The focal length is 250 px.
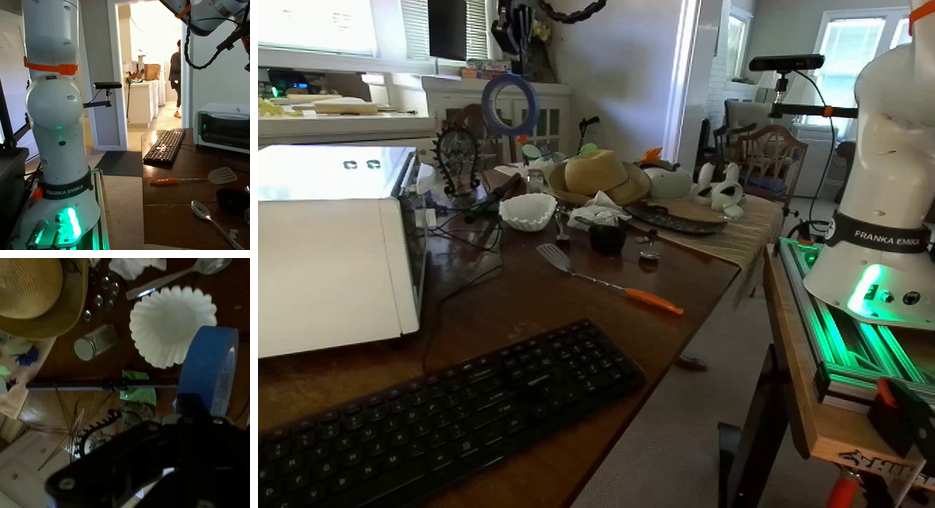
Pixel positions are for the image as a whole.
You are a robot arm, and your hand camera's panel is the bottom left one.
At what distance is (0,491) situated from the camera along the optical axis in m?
1.550

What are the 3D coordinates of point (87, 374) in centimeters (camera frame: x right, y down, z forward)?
(-9.5, -2.1, 65.6)

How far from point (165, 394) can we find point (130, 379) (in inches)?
3.45

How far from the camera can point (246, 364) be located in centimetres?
47.2

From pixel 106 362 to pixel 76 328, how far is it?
0.350 feet

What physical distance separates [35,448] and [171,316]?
5.292ft

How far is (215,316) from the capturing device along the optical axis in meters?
0.422

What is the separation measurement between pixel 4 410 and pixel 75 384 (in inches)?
14.28

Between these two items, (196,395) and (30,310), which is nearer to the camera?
(196,395)

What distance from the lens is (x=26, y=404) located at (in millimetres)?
819

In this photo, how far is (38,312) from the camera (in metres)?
0.520

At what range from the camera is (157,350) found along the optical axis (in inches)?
20.06

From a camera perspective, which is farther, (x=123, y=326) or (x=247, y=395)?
(x=123, y=326)

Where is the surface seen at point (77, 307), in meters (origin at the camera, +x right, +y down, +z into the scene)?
(-0.099, -0.159, 0.546)

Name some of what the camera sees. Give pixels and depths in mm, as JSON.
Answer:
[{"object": "fluted white bowl", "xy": [172, 323], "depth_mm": 496}]

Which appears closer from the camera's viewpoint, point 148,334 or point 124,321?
point 148,334

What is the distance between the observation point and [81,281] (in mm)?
529

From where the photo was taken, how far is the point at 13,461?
5.581 feet
